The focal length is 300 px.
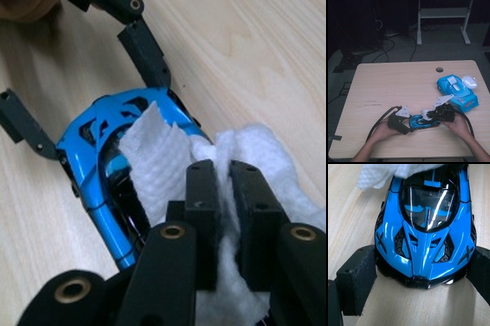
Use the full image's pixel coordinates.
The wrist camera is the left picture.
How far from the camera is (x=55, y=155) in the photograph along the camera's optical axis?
0.15 metres

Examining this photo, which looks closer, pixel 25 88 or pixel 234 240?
pixel 234 240

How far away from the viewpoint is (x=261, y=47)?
7.69 inches

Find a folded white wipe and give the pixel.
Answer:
(270, 177)

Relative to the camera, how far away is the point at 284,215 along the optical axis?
70mm

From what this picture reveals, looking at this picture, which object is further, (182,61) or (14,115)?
(182,61)

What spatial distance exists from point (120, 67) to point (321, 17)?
14.9cm

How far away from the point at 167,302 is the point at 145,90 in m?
0.13

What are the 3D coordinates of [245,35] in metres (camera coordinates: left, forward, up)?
(-0.058, 0.202, 0.089)

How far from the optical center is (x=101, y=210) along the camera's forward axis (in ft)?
0.43

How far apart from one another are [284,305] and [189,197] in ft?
0.11

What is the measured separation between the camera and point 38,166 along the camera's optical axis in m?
0.17

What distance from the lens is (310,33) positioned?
19.7 cm

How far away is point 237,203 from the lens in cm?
8.4

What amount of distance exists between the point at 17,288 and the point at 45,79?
12.9 cm

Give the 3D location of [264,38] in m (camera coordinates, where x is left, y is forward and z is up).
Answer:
(-0.071, 0.199, 0.086)

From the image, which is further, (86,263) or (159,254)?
(86,263)

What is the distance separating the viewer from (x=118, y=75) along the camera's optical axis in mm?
197
